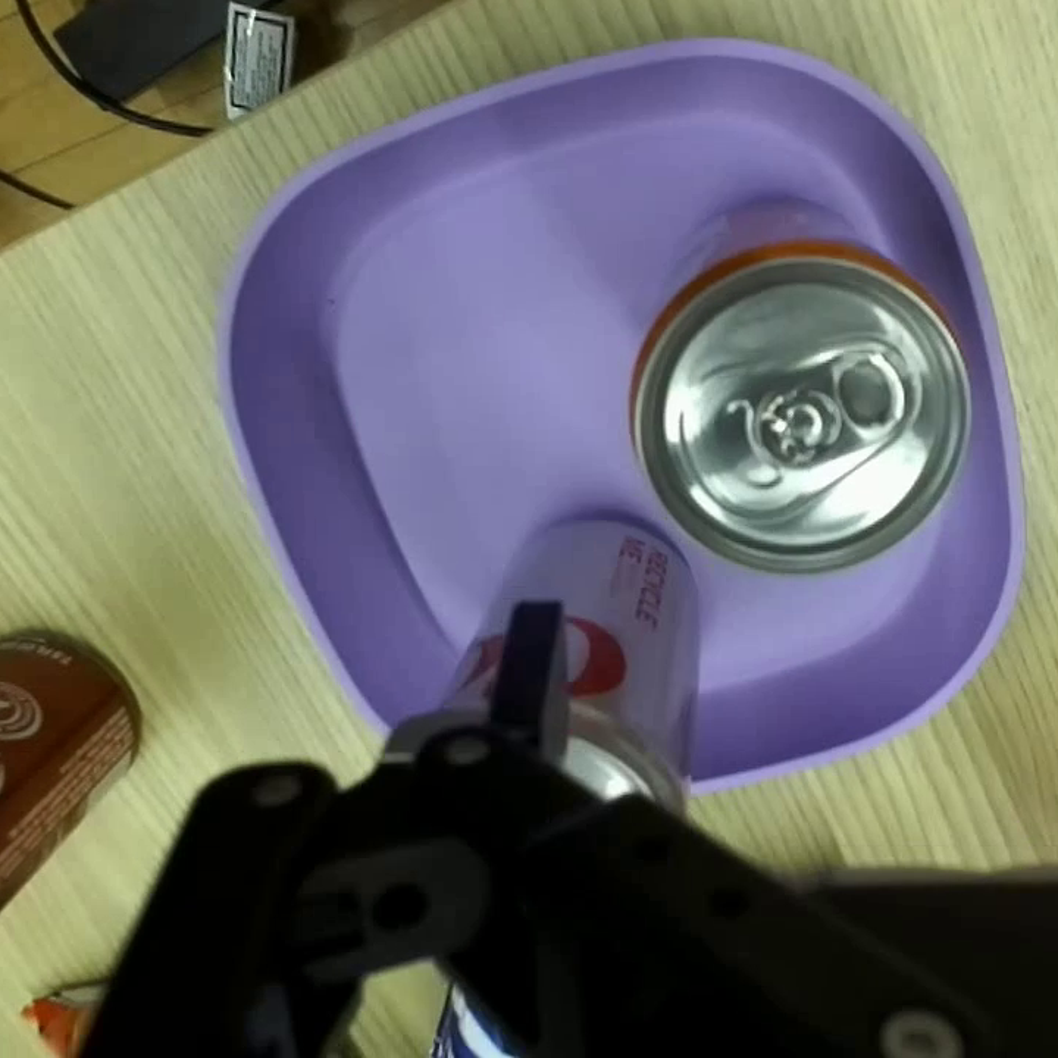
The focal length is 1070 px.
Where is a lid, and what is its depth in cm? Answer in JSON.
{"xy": [803, 387], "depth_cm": 17.2}
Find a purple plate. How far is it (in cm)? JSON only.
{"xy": [457, 259], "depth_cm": 27.3}
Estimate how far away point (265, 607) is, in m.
0.317
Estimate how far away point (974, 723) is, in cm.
31.4
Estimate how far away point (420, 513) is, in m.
0.299
